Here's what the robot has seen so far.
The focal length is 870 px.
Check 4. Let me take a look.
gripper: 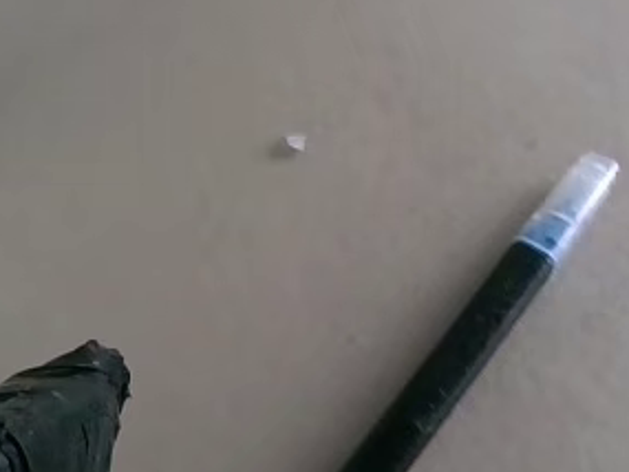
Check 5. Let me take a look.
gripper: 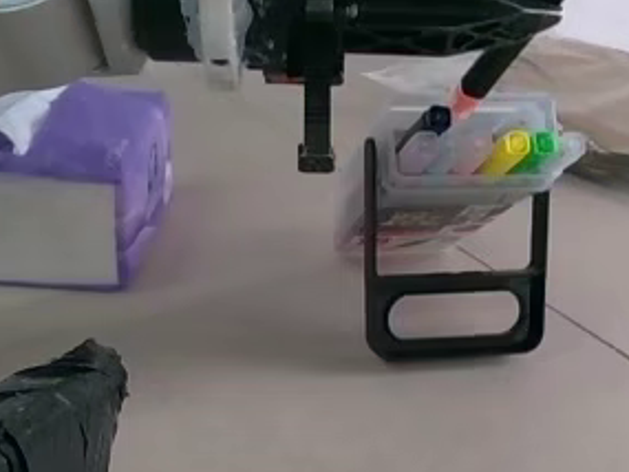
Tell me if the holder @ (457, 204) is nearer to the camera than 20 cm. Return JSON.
{"value": false}
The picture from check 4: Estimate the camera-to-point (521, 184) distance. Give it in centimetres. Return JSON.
{"value_cm": 19.1}
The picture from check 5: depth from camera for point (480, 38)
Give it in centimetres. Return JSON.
{"value_cm": 31.0}
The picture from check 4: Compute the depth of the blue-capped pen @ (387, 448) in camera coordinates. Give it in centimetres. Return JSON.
{"value_cm": 14.8}
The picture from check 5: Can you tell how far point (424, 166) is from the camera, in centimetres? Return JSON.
{"value_cm": 33.6}
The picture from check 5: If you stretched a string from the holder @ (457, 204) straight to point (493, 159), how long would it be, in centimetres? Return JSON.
{"value_cm": 2.6}
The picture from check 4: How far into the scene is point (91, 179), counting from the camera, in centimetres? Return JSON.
{"value_cm": 18.3}
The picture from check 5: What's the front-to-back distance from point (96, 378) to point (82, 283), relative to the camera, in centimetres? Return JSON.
{"value_cm": 29.1}
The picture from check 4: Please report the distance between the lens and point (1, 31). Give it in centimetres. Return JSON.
{"value_cm": 20.4}
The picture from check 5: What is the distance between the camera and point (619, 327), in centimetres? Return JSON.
{"value_cm": 39.1}
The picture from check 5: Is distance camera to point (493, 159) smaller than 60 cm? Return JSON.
{"value": true}
